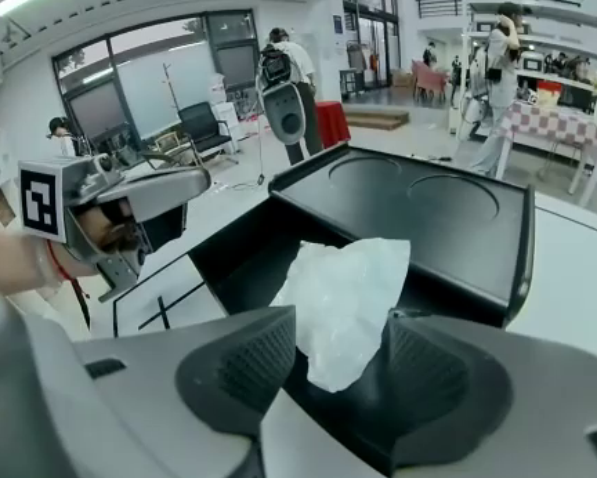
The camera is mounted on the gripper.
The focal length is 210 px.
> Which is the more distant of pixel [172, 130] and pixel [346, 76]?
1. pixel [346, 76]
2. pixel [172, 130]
1
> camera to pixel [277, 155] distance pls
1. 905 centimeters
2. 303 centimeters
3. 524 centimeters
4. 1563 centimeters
2
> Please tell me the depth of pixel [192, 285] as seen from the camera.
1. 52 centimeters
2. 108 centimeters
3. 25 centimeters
3
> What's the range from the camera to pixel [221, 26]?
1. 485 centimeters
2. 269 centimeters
2
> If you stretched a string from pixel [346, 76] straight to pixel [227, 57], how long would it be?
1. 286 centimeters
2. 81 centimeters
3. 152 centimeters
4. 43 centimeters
1
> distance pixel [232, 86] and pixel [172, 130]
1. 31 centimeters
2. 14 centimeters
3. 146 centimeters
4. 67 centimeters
3
